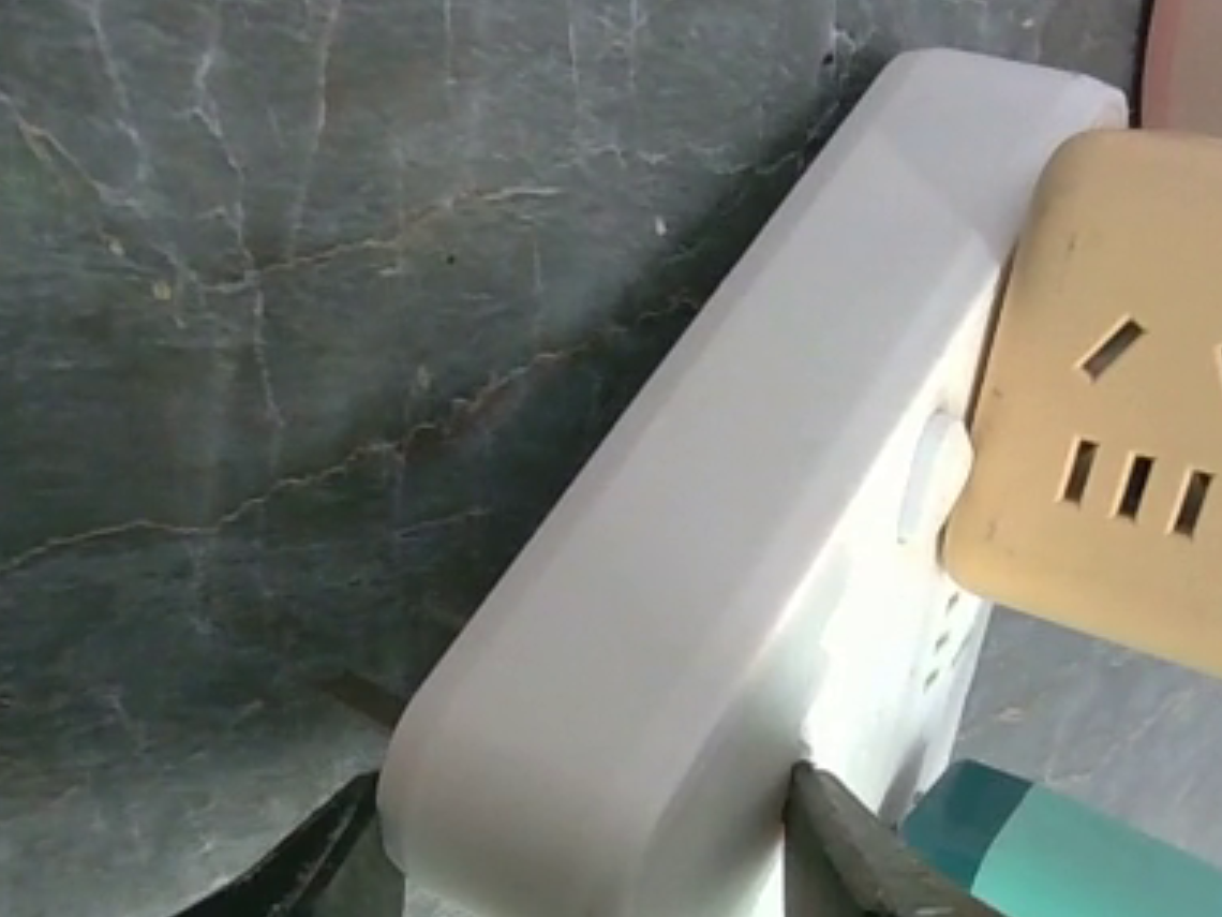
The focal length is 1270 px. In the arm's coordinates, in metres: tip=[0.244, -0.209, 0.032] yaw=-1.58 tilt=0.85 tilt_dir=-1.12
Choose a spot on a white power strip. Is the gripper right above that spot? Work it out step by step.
White power strip: pixel (686, 609)
Spot straight below the gripper: (593, 802)
Gap right in the image ~ 0.002 m
Gap up in the image ~ 0.030 m
Image right, in the arm's axes = (cos(yaw), sin(yaw)) = (cos(-1.58), sin(-1.58)) = (-0.009, -1.000)
Image up, in the arm's axes = (-sin(yaw), cos(yaw)) = (1.000, -0.009)
Move = gap right * image right + gap up * image up = 0.002 * (-0.009, -1.000) + 0.030 * (1.000, -0.009) = (0.030, -0.002) m
New position = tip + move = (0.244, -0.209) + (0.030, -0.002) = (0.274, -0.211) m
Distance to move = sqrt(0.030**2 + (-0.002)**2) = 0.030 m
Lined up (within 0.02 m)? 0.030 >= 0.02, so no
